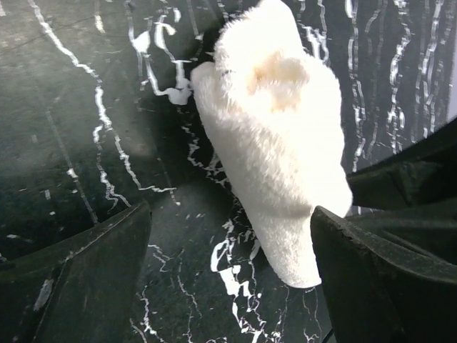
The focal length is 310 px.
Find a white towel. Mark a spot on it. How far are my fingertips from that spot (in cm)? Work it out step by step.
Where the fingertips would meet: at (228, 213), depth ≈ 14.9 cm
White towel: at (268, 96), depth ≈ 14.1 cm
Forward = object depth − fingertip depth = 14.1 − 14.9 = -0.8 cm
Right of the fingertips ≈ 1.8 cm
Down from the fingertips ≈ -5.4 cm
Distance = √(forward² + right² + down²) = √((-0.8)² + 1.8² + (-5.4)²) = 5.7 cm
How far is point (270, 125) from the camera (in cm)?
13.7
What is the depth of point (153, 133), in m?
0.15
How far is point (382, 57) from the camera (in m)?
0.32
